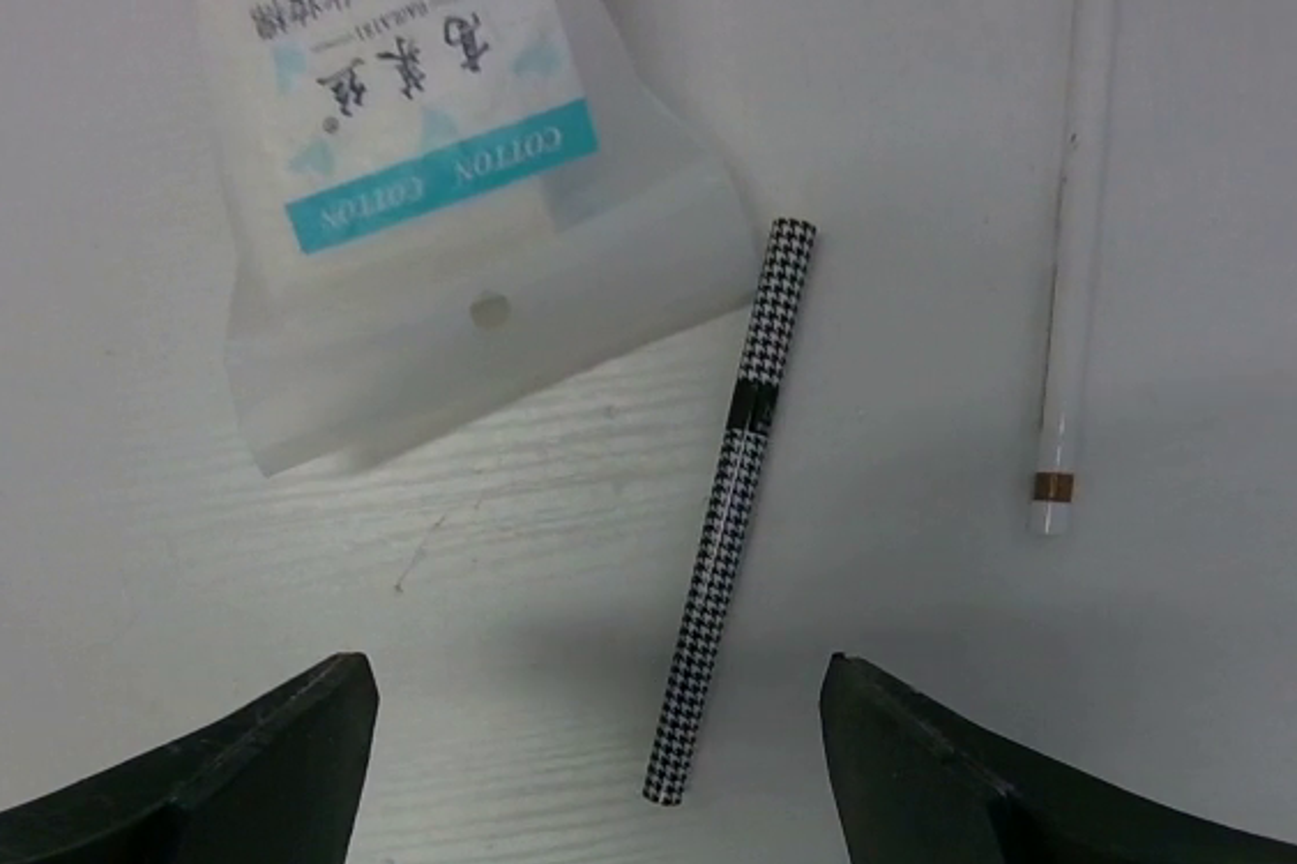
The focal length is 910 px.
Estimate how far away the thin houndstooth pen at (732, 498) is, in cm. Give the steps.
Actual size ≈ 13.0 cm
Opposite edges: (662, 805), (796, 219)
Apparent size = sqrt((796 - 662)^2 + (805 - 219)^2) = 601 px
Distance = focal length * actual size / apparent size = 910 * 13.0 / 601 = 19.7 cm
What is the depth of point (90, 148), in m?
0.21
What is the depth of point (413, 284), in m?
0.18
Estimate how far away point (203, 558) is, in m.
0.22
